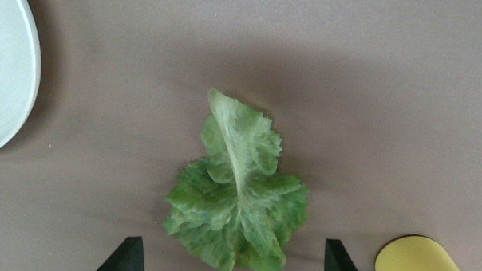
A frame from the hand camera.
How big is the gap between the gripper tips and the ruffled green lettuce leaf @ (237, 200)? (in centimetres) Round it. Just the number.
9

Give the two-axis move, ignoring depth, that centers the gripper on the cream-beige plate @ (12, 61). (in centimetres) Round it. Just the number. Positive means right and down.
[-17, -11]

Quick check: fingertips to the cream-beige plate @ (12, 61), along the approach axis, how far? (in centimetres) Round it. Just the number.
8

